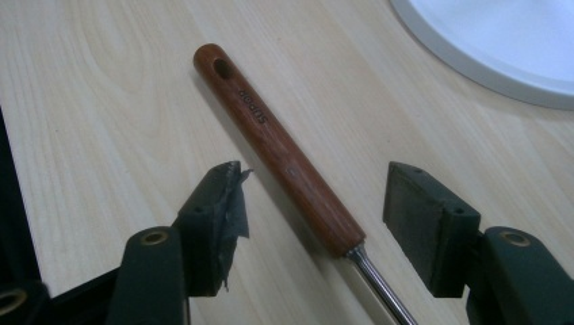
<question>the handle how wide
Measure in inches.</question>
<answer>0.7 inches</answer>
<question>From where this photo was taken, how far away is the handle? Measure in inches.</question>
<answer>5.2 inches</answer>
